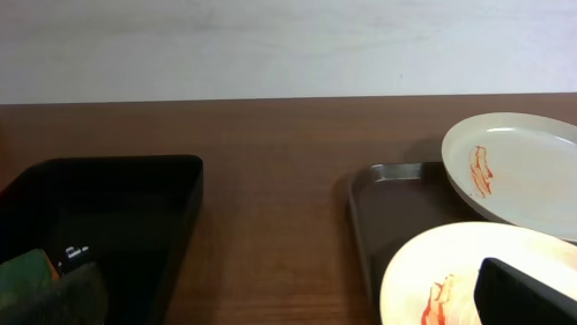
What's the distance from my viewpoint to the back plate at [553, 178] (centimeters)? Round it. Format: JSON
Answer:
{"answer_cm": 39}
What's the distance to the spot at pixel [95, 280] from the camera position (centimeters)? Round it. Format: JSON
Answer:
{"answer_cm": 9}
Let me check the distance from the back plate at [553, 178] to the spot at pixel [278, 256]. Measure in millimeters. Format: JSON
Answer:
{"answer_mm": 302}
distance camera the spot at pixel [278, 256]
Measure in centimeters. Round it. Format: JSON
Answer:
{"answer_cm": 33}
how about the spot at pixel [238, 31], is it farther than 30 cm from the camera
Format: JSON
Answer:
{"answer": true}
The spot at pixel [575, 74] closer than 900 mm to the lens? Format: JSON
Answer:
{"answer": true}
